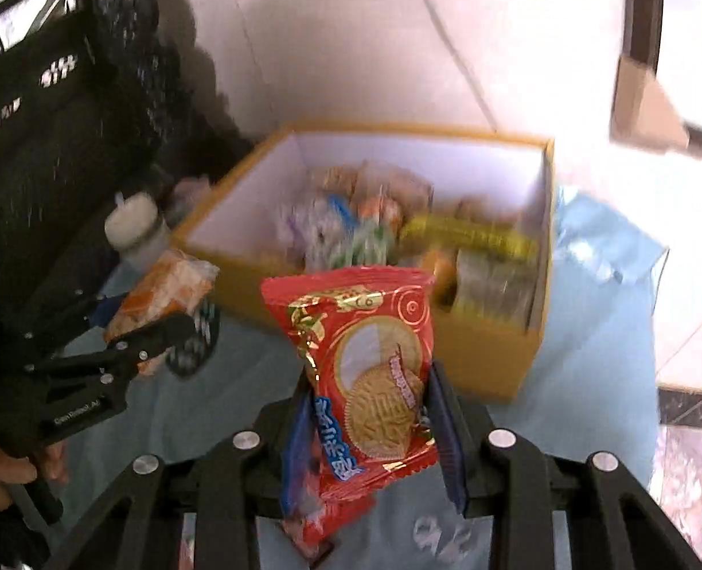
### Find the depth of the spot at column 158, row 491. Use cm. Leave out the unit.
5.6

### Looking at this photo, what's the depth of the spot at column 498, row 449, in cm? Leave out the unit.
6.7

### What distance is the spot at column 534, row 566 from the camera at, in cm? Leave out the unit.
3.6

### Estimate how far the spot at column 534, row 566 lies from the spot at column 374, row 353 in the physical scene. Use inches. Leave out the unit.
2.9

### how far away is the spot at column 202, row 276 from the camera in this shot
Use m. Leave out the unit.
0.202

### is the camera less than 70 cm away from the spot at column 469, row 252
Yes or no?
Yes

